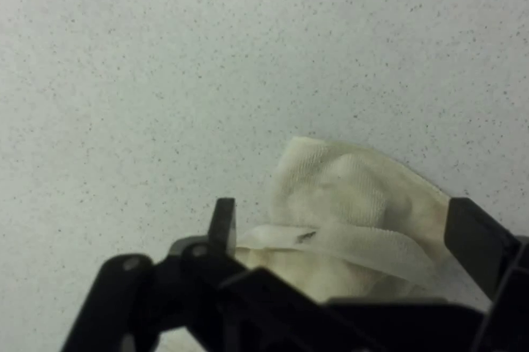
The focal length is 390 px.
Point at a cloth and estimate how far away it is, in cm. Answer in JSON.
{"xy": [348, 241], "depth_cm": 28.6}
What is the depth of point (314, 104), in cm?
29.5
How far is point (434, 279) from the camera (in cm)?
29.0
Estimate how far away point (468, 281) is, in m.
0.296
